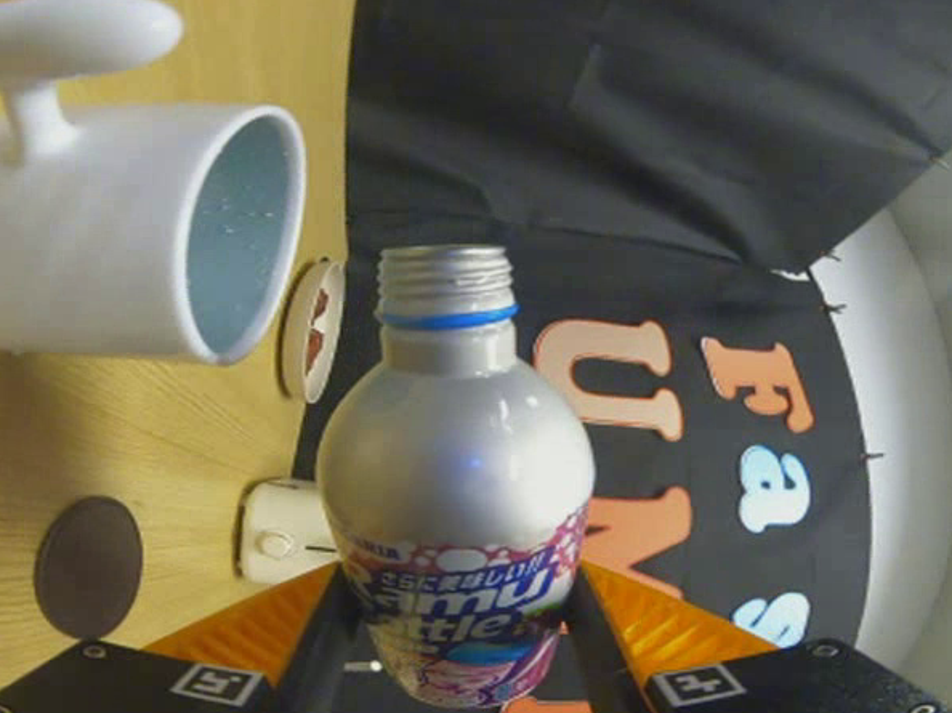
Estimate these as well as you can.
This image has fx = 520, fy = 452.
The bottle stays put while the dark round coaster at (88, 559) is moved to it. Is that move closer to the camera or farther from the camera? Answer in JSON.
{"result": "closer"}
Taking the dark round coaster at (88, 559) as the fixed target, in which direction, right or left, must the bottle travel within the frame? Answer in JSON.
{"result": "left"}
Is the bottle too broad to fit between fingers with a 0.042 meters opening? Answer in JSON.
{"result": true}
